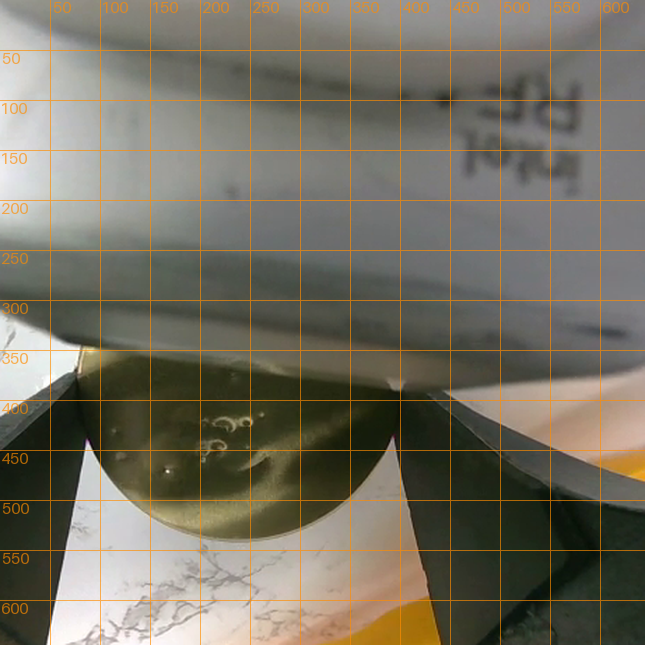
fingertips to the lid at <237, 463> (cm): 2
